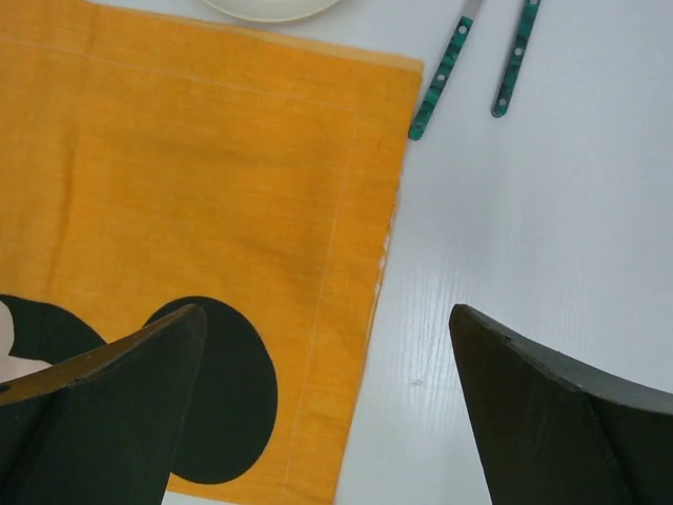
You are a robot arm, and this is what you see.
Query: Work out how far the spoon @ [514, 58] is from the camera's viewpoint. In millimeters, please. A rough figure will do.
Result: Roughly 355 millimetres.
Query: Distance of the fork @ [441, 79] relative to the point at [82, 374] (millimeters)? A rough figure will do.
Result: Best guess: 360 millimetres.
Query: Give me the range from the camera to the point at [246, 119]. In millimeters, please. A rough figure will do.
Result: 364 millimetres from the camera.
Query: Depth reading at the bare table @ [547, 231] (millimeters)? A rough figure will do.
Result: Estimated at 367 millimetres.
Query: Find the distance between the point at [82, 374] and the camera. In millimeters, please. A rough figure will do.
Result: It's roughly 84 millimetres from the lens.
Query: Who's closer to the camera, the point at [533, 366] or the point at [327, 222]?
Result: The point at [533, 366] is the nearer one.
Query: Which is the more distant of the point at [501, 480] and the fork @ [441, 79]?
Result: My answer is the fork @ [441, 79].
